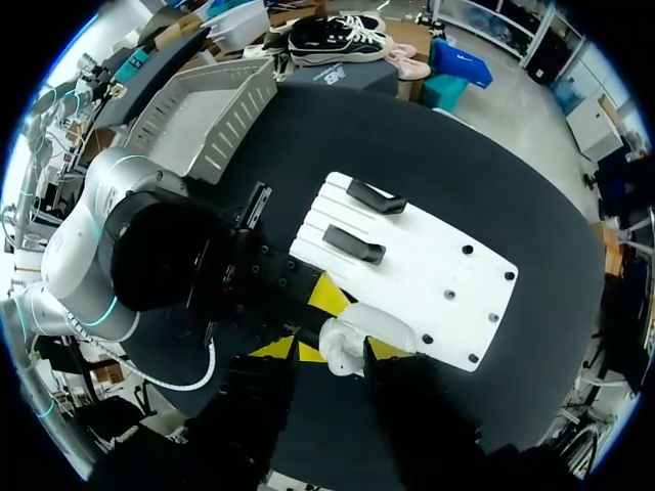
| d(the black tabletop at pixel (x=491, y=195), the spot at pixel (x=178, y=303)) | 378 millimetres |
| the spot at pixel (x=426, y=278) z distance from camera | 239 millimetres |
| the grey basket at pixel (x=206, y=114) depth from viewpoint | 327 millimetres |
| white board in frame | yes |
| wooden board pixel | wooden board not visible |
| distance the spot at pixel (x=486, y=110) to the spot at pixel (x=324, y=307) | 1744 millimetres |
